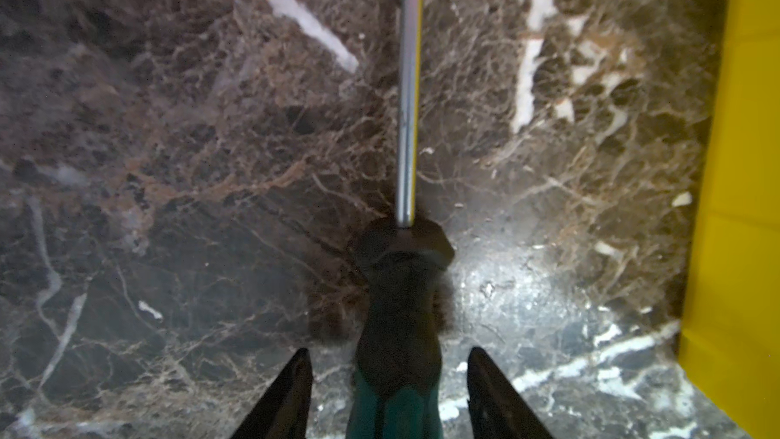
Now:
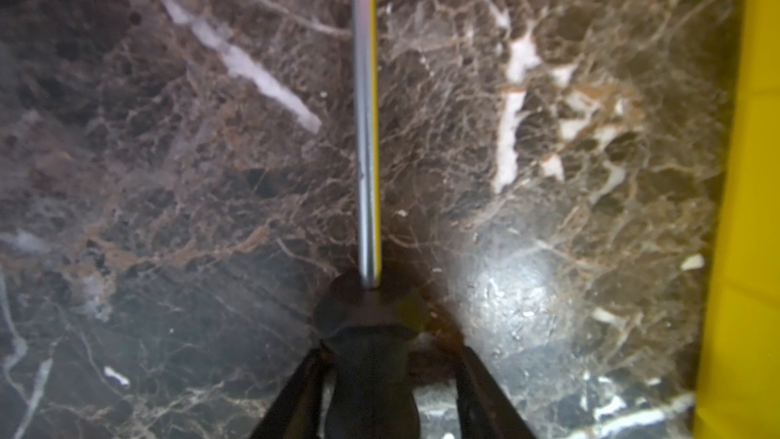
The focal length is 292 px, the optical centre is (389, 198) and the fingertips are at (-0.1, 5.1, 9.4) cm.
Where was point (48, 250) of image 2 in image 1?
[88, 184]
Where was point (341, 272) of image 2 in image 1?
[371, 206]
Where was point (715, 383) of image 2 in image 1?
[699, 306]
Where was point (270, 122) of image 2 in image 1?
[311, 61]
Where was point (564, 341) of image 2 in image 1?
[570, 273]
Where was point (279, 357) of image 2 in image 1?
[309, 290]
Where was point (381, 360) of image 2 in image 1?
[416, 286]
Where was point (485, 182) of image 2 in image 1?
[505, 123]
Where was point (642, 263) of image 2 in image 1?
[639, 200]
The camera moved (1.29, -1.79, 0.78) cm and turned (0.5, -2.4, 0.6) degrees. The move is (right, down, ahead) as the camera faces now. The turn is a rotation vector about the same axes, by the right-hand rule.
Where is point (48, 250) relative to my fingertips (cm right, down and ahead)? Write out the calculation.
Match in image 1: (88, 184)
Lens distortion: small
With the camera's turn undone = (88, 184) rotated by (-0.5, 2.4, -0.6) degrees = (112, 190)
Disparity in x = 112 - 48 = 64 px
Pixels from centre = 112 - 389 = -277 px
Depth = (focal length · move right - pixels from centre · move ahead) / disparity = (292 · 1.29 - (-277) · 0.78) / 64 = (376.68 - (-216.06)) / 64 = 592.74 / 64 = 9.3 cm
Right of the camera = (x - centre x) · depth / focal length = (48 - 389) · 9.3 / 292 = -10.9 cm
Down from the camera = (y - centre y) · depth / focal length = (250 - 198) · 9.3 / 292 = 1.7 cm
Offset = (right, down, depth) - fingertips = (-10.9, 1.7, 9.3) - (-0.1, 5.1, 9.4) = (-10.8, -3.4, -0.1) cm
Is that point where the fingertips would close? no
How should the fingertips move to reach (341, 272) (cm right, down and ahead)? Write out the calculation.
Match in image 1: (371, 206)
Lens distortion: small
With the camera's turn undone = (371, 206) rotated by (-0.5, 2.4, -0.6) degrees = (383, 209)
Disparity in y = 209 - 272 = -63 px
Pixels from centre = 209 - 198 = 11 px
Depth = (focal length · move down - pixels from centre · move ahead) / disparity = (292 · (-1.79) - 11 · 0.78) / (-63) = (-522.68 - 8.58) / (-63) = -531.26 / (-63) = 8.4 cm
Right of the camera = (x - centre x) · depth / focal length = (341 - 389) · 8.4 / 292 = -1.4 cm
Down from the camera = (y - centre y) · depth / focal length = (272 - 198) · 8.4 / 292 = 2.1 cm
Offset = (right, down, depth) - fingertips = (-1.4, 2.1, 8.4) - (-0.1, 5.1, 9.4) = (-1.3, -3.0, -1.0) cm
Is that point where the fingertips would close? no
